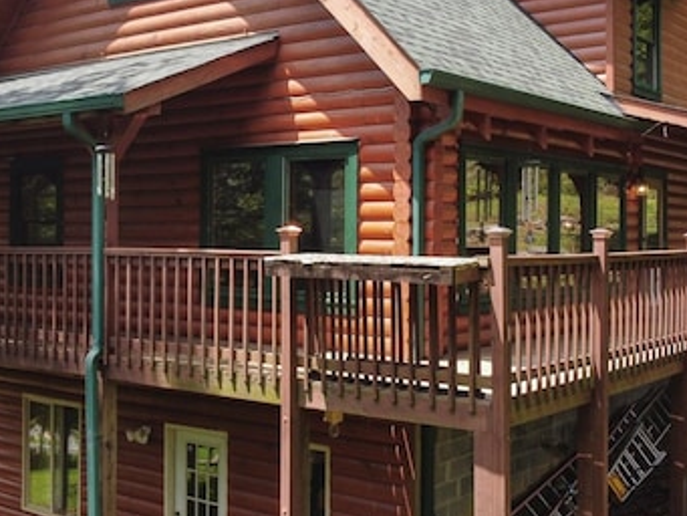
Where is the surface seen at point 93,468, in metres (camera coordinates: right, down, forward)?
(-2.64, 2.22, 9.13)

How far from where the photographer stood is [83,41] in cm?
1249

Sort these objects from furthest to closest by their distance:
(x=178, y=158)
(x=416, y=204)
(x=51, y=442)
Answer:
(x=51, y=442)
(x=178, y=158)
(x=416, y=204)

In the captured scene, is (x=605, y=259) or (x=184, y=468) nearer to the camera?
(x=605, y=259)

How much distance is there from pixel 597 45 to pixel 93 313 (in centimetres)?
812

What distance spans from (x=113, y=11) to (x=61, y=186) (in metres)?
2.65

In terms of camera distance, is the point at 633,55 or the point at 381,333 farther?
the point at 633,55

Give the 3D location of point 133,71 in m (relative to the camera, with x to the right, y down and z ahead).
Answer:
(-2.42, -2.15, 9.85)

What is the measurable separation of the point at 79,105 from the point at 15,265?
94.2 inches

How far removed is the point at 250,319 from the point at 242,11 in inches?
149

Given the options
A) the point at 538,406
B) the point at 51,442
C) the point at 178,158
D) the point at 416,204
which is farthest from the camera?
the point at 51,442

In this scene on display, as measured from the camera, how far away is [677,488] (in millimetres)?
10311

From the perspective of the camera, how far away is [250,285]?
10463 mm

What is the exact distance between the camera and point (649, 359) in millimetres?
8994

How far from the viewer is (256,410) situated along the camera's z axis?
10.1 meters

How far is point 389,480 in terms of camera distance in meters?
9.10

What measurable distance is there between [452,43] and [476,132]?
103 centimetres

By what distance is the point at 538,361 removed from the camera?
6986 millimetres

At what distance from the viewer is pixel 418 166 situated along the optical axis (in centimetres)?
855

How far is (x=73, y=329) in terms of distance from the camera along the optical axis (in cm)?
947

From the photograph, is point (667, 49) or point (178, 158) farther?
point (667, 49)

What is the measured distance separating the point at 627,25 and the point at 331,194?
20.2 feet

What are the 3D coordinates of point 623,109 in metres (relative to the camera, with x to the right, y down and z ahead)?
(3.75, -1.98, 11.39)
